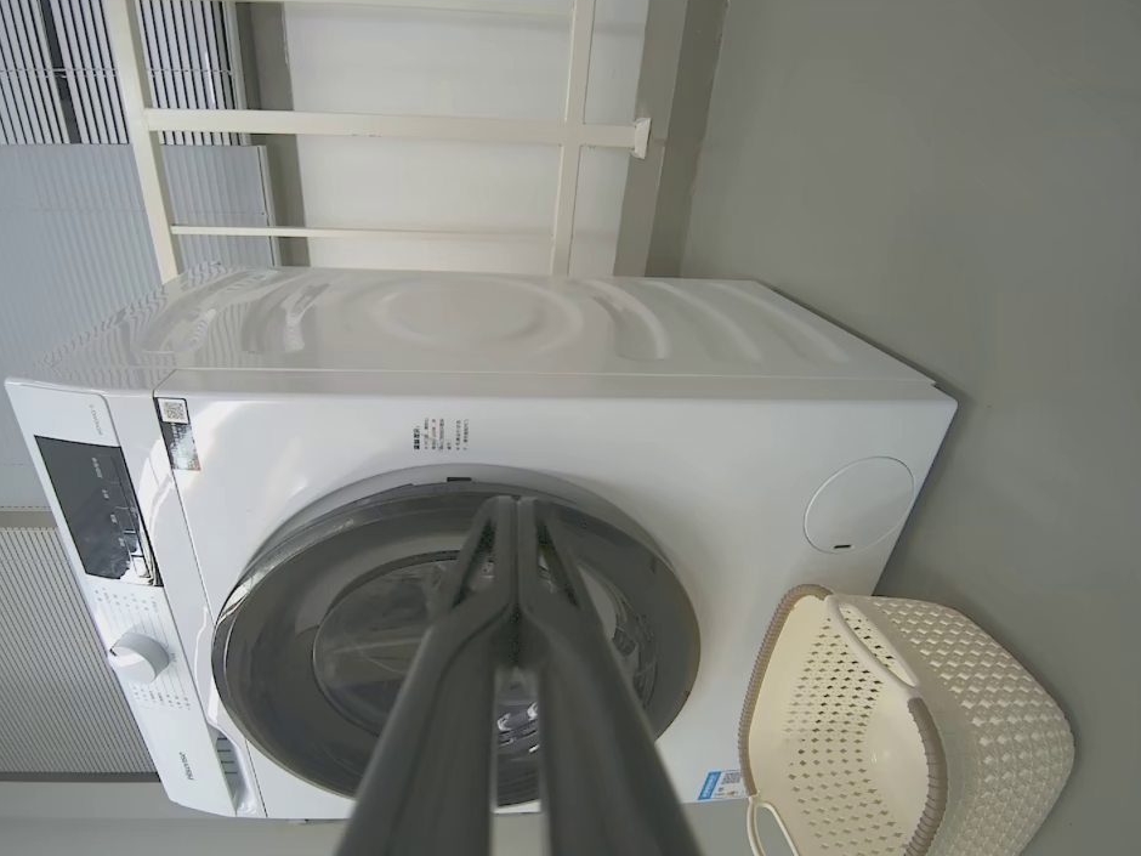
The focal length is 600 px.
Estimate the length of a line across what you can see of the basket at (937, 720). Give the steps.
Real span ~ 28.4 cm
Edge pixels: (742, 720), (1066, 720)
Span in pixels = 1066 - 742 = 324 px
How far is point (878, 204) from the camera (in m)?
0.604
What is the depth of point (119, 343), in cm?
52.0
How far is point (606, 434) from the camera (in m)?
0.475
